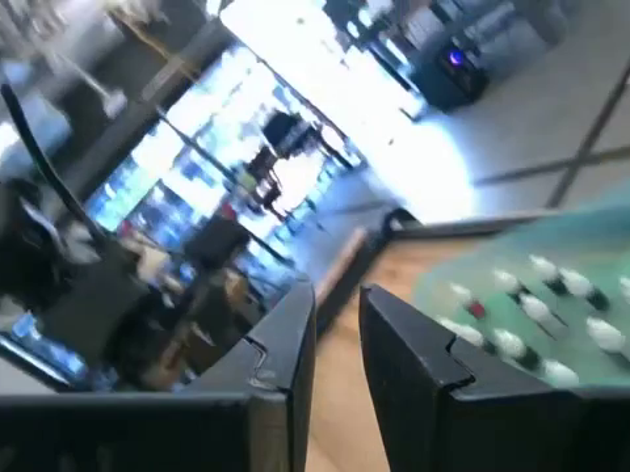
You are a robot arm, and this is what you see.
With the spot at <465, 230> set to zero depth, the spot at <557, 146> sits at 1.58 meters.
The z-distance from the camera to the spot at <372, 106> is 4.50 meters.
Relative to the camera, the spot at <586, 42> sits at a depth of 2.70 meters.
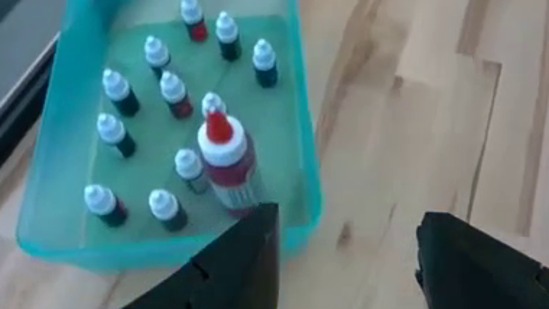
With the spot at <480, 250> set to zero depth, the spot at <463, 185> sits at 0.27 meters.
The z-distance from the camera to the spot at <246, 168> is 0.29 meters.
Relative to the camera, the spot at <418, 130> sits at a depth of 0.38 meters.
